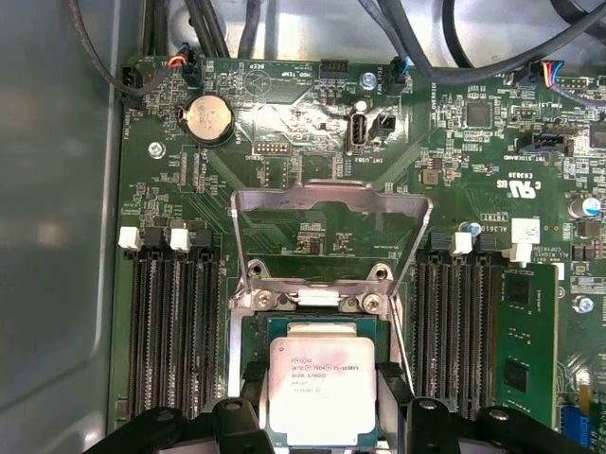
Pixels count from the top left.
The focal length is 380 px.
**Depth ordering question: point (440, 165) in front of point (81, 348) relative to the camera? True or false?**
false

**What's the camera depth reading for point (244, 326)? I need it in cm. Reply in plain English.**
It's about 16.4 cm away.

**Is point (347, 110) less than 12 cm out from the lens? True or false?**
false

